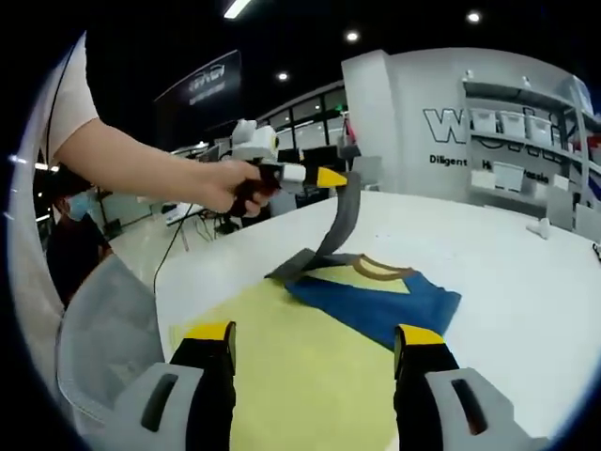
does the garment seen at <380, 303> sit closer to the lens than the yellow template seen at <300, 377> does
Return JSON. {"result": false}
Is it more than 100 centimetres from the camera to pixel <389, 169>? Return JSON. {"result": true}
